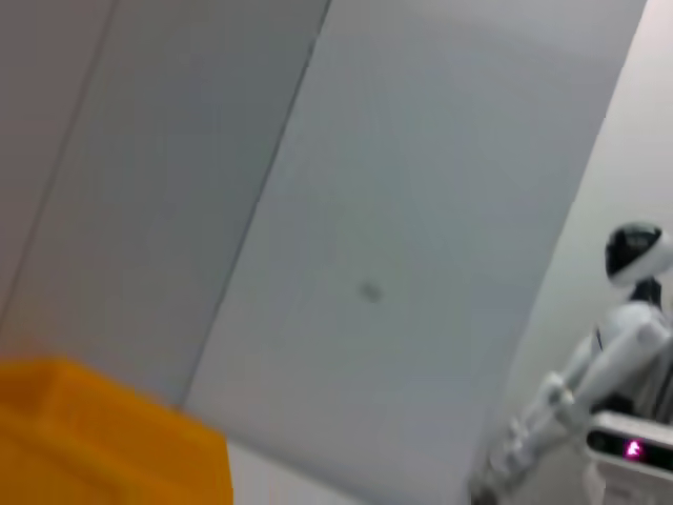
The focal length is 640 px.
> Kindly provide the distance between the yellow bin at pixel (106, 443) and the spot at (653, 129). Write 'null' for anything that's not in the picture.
246.0 cm
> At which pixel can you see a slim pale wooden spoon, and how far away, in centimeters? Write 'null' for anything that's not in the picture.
null
